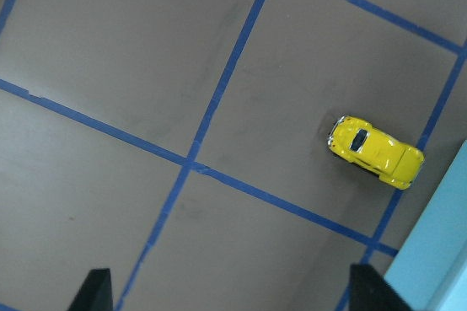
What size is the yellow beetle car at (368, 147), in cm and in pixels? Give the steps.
Actual size: about 10.5 cm
Endpoints: (333, 128), (416, 174)
Size in the image = sqrt((416 - 333)^2 + (174 - 128)^2) = 95 px
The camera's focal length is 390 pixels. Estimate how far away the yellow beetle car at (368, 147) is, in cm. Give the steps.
Depth = focal length * actual size / size in the image = 390 * 10.5 / 95 = 43.1 cm
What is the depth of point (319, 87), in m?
0.440
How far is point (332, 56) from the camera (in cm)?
43.7
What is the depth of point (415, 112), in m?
0.448
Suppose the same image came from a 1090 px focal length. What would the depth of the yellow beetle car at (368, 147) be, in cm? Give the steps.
Depth = focal length * actual size / size in the image = 1090 * 10.5 / 95 = 120.5 cm
